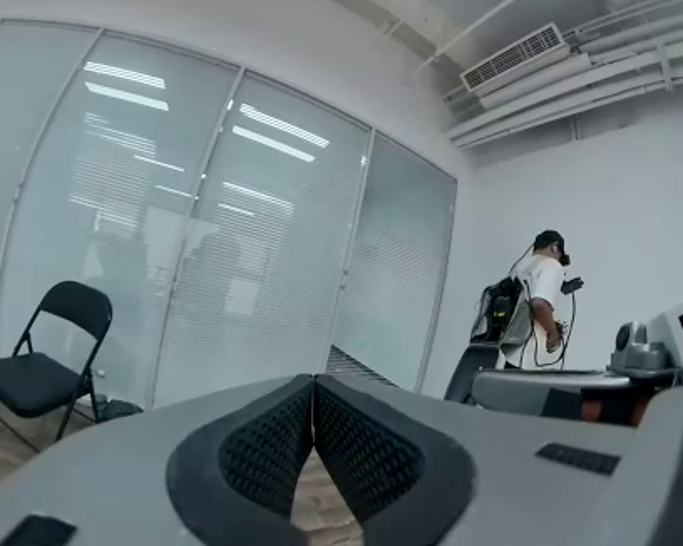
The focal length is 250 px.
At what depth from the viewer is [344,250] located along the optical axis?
2021mm

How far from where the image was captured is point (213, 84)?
1434 millimetres

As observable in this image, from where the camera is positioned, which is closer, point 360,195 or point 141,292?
point 141,292

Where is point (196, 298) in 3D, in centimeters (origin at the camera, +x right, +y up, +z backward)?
(-95.0, -18.6, -150.7)

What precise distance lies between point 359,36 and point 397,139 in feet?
4.113

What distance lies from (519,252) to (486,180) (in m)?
0.974

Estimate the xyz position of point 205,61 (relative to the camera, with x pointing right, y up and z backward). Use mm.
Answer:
(-1010, 1622, -1376)

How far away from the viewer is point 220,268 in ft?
5.158

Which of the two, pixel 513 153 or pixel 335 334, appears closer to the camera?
pixel 335 334

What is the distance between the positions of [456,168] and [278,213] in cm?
218.2

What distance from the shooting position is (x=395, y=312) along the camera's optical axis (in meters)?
2.298

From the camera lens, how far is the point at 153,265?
135.2 cm

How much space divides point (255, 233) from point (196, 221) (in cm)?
40.8

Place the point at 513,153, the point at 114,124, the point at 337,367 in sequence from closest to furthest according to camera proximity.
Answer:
the point at 114,124, the point at 337,367, the point at 513,153

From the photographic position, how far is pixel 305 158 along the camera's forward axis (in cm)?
182.8

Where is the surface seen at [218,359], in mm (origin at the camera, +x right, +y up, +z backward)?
(-837, -614, -1593)

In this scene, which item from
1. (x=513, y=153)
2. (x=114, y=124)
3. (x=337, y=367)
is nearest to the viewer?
(x=114, y=124)

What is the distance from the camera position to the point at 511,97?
1894 mm

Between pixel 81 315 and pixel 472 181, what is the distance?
377.0 centimetres

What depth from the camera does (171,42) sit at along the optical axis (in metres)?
1.202

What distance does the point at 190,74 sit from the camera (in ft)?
4.387

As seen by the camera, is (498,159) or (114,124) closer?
(114,124)

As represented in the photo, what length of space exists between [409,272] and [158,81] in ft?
8.601
